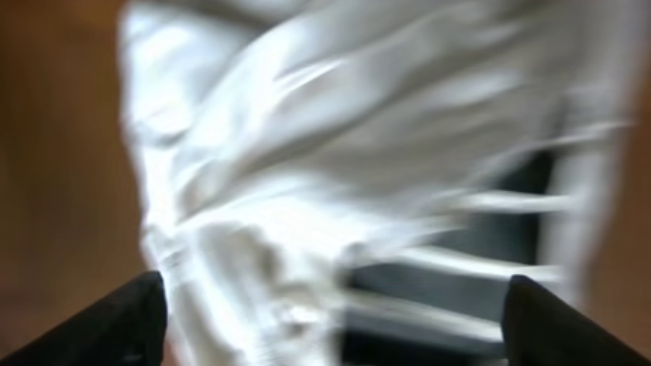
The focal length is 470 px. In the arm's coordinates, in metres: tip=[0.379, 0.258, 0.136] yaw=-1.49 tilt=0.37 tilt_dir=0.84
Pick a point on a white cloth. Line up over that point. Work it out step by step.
White cloth: pixel (337, 96)
Spot straight below the gripper: (401, 186)
Gap right in the picture ≈ -0.028 m
Gap up in the picture ≈ 0.036 m
Picture right, in the arm's axes = (cos(yaw), sin(yaw)) = (cos(-1.49), sin(-1.49)) = (0.081, -0.997)
Picture up, in the arm's axes = (-sin(yaw), cos(yaw)) = (0.997, 0.081)
Move = gap right × picture right + gap up × picture up = -0.028 × (0.081, -0.997) + 0.036 × (0.997, 0.081) = (0.034, 0.031) m
New position = tip + move = (0.379, 0.258) + (0.034, 0.031) = (0.413, 0.289) m
Distance to move = √(0.034² + 0.031²) = 0.046 m
Lined up already (within 0.02 m)? 0.046 ≥ 0.02, so no
